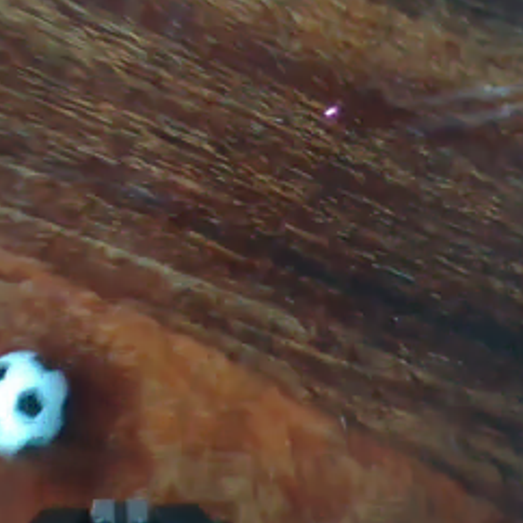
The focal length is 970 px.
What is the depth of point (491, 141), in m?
0.389
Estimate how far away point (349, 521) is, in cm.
38.8
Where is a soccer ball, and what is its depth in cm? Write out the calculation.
Position in the image: (16, 407)
Opposite edges: (18, 353), (18, 452)
Size in the image = 452 - 353 = 99 px
True size ≈ 3.5 cm
Depth = focal length * true size / size in the image = 970 * 3.5 / 99 = 34.3 cm
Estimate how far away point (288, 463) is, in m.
0.386
